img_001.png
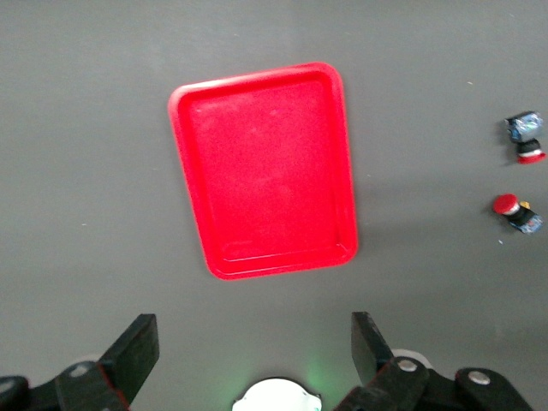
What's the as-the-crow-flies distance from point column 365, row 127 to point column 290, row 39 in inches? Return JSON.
{"value_in": 7}

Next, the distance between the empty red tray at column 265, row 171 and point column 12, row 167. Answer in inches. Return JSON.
{"value_in": 17}

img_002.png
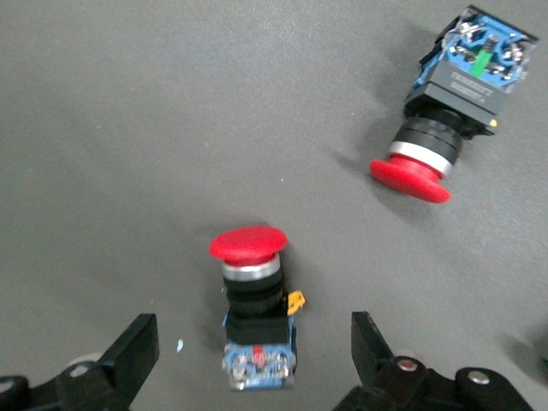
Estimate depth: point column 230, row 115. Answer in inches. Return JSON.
{"value_in": 7}

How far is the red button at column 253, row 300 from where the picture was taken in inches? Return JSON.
{"value_in": 6}

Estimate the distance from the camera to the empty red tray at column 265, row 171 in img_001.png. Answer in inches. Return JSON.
{"value_in": 22}

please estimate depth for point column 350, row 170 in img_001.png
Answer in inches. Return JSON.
{"value_in": 22}

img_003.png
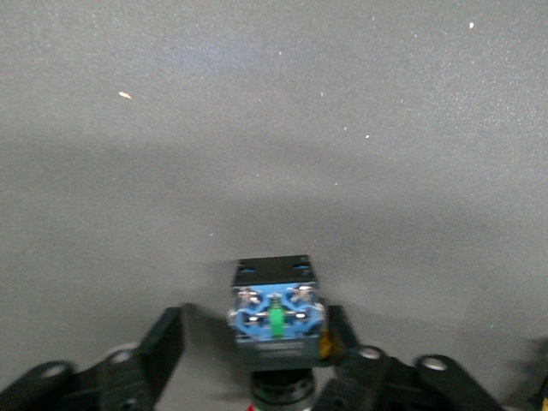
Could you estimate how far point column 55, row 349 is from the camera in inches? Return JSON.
{"value_in": 7}

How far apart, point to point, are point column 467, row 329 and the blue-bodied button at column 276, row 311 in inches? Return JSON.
{"value_in": 4}

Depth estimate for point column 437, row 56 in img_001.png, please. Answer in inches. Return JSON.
{"value_in": 20}

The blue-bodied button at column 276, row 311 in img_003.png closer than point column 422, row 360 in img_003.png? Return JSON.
{"value": false}

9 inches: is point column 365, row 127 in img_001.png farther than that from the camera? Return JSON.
{"value": true}

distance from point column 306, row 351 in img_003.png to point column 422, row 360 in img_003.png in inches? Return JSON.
{"value_in": 2}

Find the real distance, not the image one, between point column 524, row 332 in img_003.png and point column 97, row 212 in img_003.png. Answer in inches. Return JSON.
{"value_in": 8}

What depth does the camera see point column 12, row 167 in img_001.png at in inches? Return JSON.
{"value_in": 22}

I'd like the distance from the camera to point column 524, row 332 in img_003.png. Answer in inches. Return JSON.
{"value_in": 6}

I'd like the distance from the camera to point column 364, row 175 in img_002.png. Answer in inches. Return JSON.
{"value_in": 7}

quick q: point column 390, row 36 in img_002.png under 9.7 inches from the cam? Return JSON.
{"value": true}

